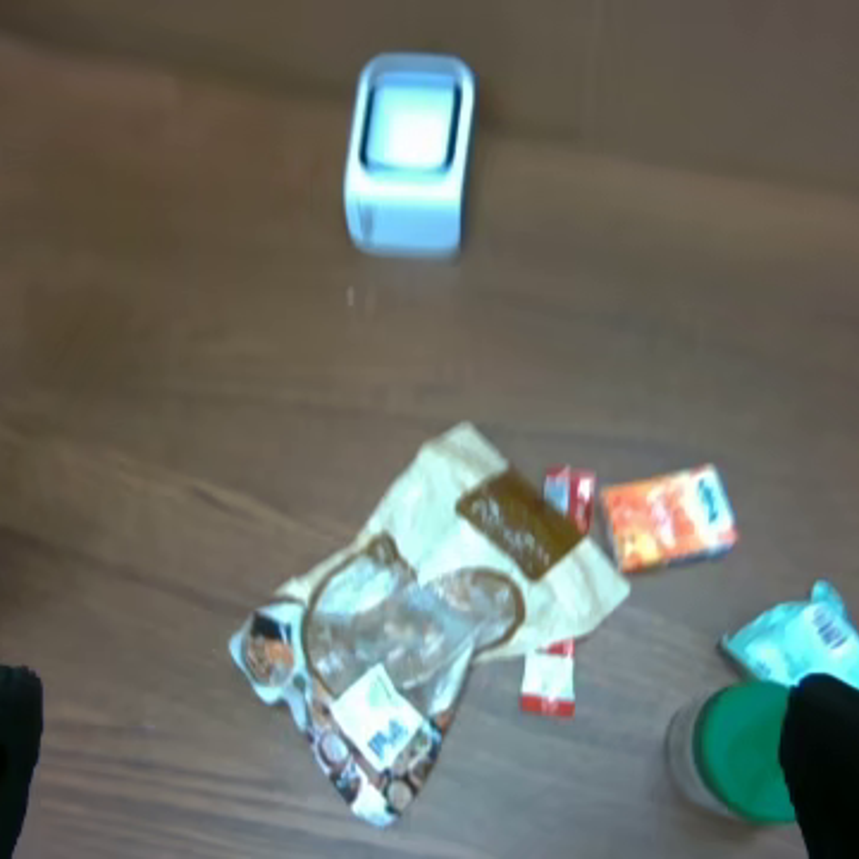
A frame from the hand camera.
Prompt: Closer to the TCP: the green-lidded jar at (726, 726) or the orange box at (669, 514)? Reply in plain English.
Response: Comparing the green-lidded jar at (726, 726) with the orange box at (669, 514), the fingertips are nearer to the green-lidded jar.

